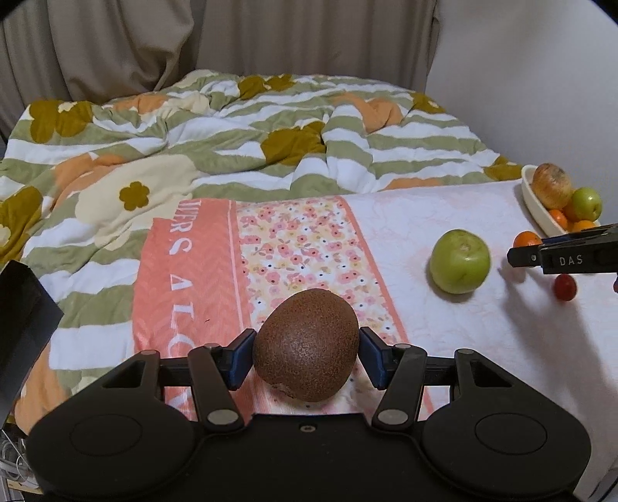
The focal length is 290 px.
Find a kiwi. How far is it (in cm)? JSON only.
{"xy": [305, 344], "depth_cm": 12.4}
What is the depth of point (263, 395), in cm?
16.9
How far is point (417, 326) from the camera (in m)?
0.21
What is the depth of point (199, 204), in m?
0.30
